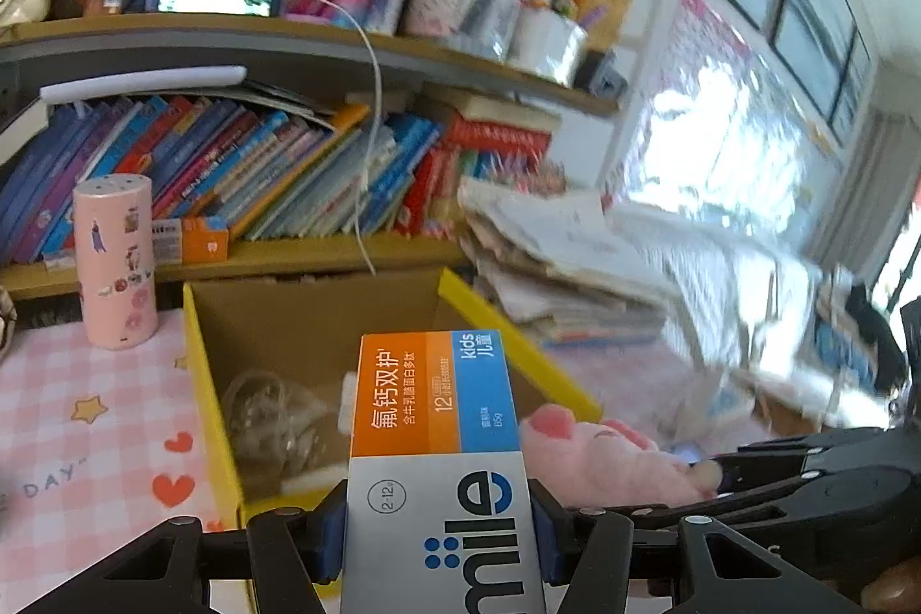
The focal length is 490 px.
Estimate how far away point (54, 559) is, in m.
0.228
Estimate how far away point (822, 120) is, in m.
1.656
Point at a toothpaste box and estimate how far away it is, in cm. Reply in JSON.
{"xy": [440, 537], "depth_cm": 11.8}
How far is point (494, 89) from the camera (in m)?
0.663
